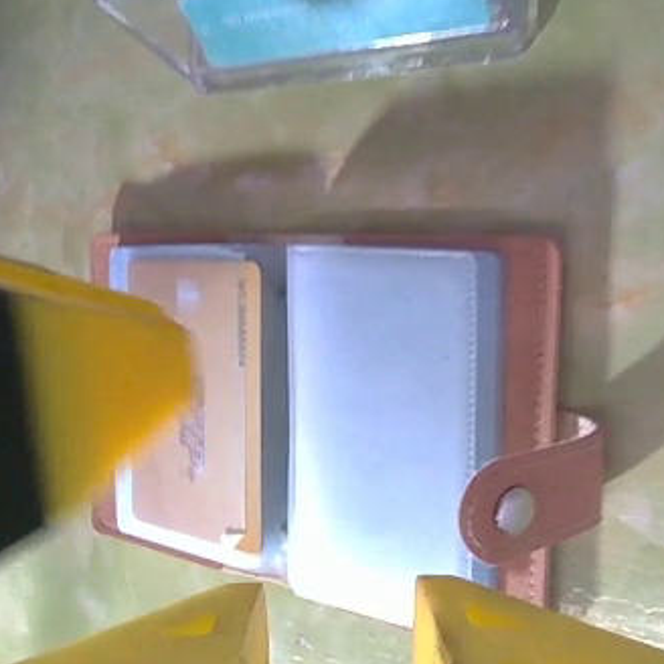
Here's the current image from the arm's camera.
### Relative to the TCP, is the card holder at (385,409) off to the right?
yes

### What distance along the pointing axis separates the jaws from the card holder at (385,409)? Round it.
10 centimeters

